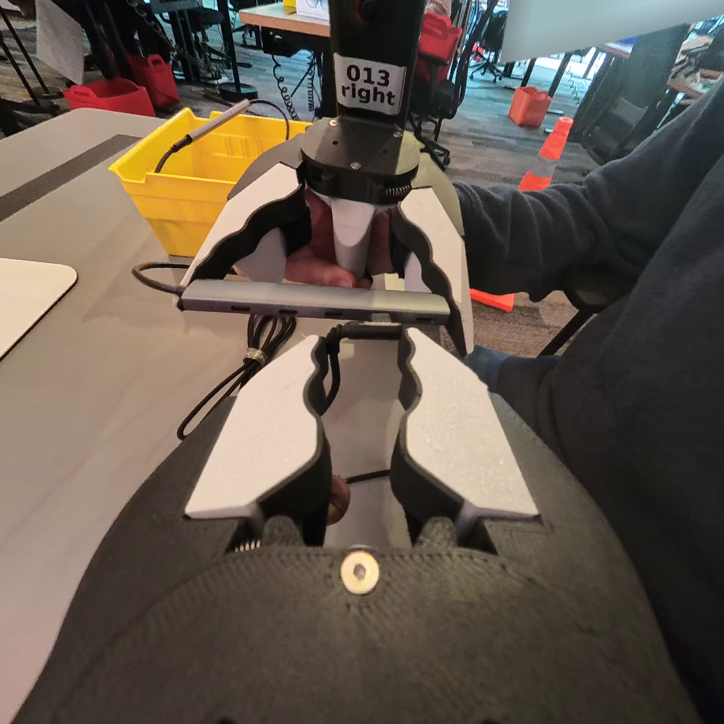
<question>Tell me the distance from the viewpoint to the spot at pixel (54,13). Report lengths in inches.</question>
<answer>approx. 85.6 in</answer>
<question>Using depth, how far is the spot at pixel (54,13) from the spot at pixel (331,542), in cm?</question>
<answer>approx. 393.4 cm</answer>
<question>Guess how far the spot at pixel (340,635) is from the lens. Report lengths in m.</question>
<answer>approx. 0.043 m</answer>
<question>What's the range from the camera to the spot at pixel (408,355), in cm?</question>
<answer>approx. 11.4 cm</answer>
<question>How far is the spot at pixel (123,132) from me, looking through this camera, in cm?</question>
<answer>approx. 60.1 cm</answer>
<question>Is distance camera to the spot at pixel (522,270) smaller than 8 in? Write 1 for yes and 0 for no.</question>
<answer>0</answer>
